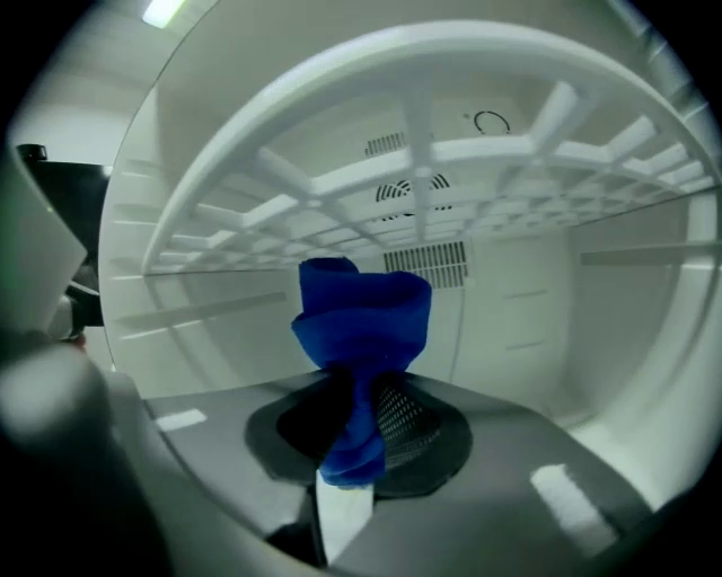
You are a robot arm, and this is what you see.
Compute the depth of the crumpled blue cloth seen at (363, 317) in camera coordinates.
9.4 cm or so.

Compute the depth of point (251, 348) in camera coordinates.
15.6 cm or so.

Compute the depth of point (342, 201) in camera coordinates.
19.3 cm or so.

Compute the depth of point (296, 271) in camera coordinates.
23.9 cm or so.

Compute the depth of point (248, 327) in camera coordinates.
15.9 cm or so.

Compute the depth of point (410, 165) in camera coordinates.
3.9 cm or so.

